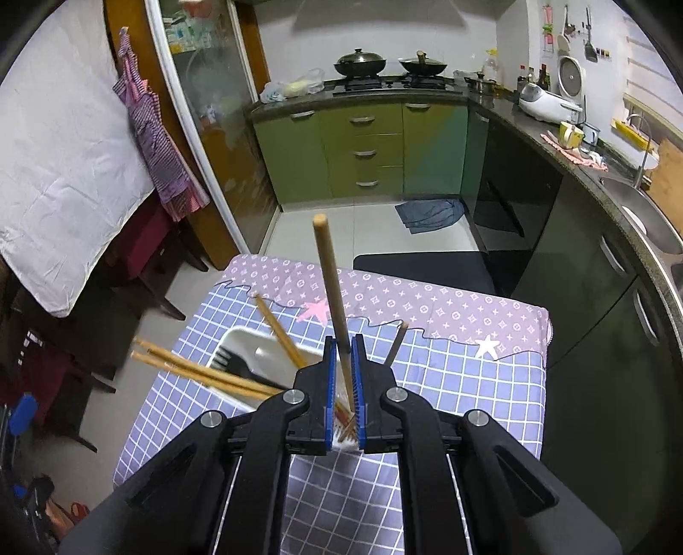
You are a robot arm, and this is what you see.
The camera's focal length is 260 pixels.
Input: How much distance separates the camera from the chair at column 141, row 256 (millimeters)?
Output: about 1065 millimeters
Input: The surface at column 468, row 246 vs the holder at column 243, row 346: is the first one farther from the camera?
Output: yes
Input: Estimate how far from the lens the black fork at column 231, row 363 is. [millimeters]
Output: about 217 millimeters
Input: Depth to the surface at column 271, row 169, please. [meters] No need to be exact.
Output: about 1.58 meters
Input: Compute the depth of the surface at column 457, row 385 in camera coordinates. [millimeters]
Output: about 303 millimeters
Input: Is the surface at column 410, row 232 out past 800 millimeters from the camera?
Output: yes
